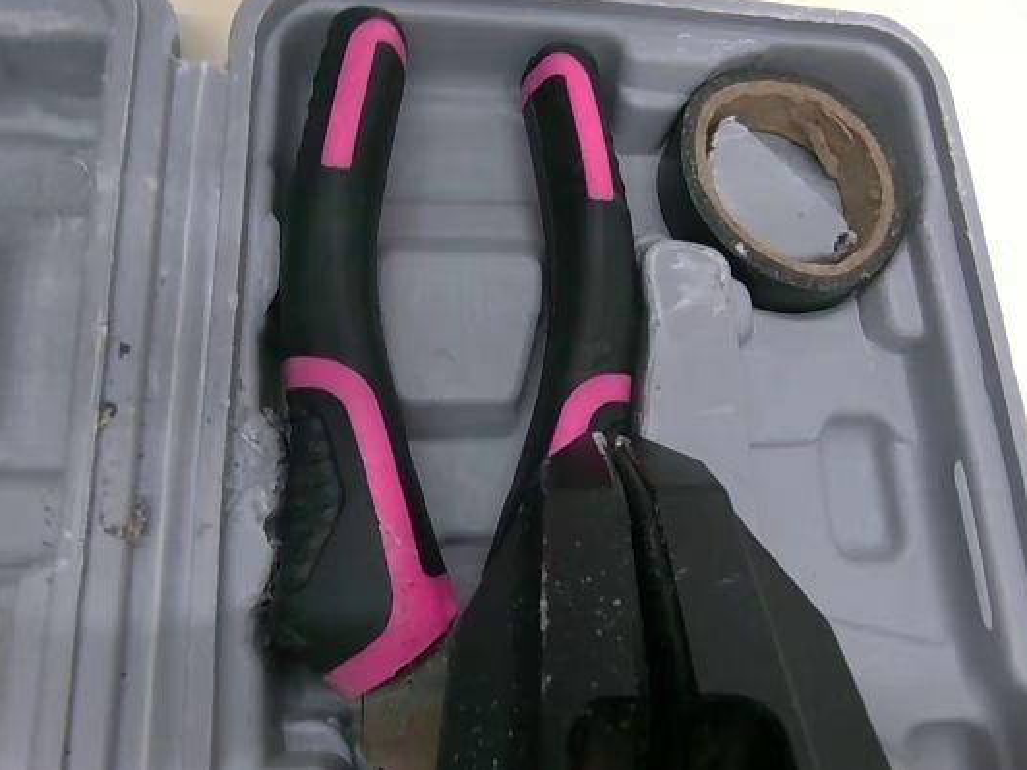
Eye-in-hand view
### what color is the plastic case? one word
Gray

### How wide is the tape roll near x=786, y=188 from the gripper's point of view?
4.2 centimetres

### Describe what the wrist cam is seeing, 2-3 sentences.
An open, worn plastic tool case holds a hand tool with two curved two-tone handles, and a roll of tape sits in the upper right corner. Dark gripper jaws come in from the bottom edge and cover part of the tool. A pale surface is visible beyond the case.

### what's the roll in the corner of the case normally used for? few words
Wrapping or sticking things together

